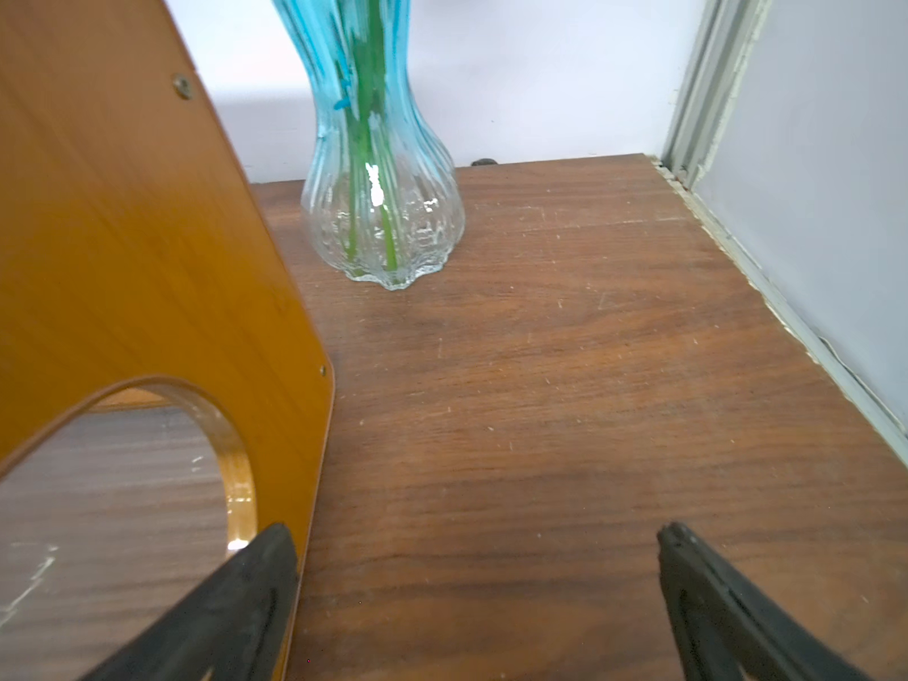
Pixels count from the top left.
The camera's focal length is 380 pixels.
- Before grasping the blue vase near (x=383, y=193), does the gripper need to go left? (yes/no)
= yes
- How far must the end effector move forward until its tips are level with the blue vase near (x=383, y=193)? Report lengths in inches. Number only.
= 7.4
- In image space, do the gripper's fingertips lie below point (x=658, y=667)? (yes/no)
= no
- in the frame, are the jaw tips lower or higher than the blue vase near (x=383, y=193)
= lower
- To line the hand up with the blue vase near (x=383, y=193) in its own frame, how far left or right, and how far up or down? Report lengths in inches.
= 2.2 left, then 2.1 up
